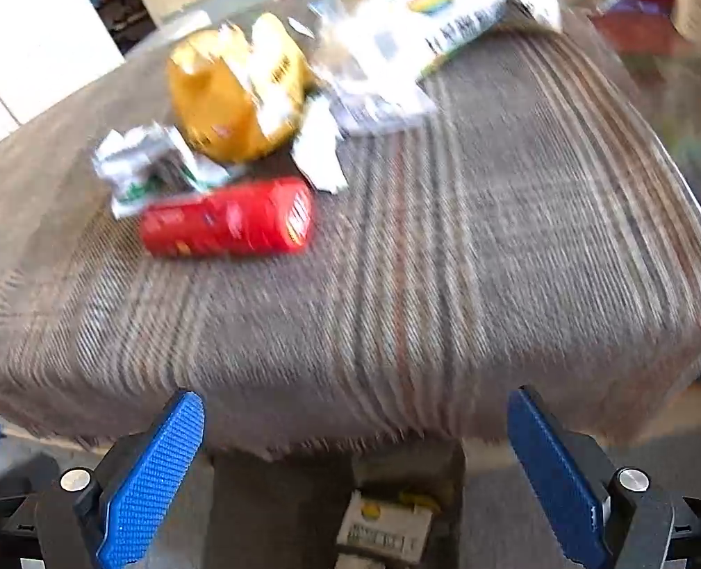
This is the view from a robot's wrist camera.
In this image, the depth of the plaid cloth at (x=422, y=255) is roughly 17 centimetres.
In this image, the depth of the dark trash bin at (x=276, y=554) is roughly 44 centimetres.
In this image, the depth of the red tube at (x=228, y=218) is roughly 18 centimetres.
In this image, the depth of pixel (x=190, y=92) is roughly 19 centimetres.
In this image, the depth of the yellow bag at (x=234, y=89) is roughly 17 centimetres.
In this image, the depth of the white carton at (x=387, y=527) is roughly 42 centimetres.
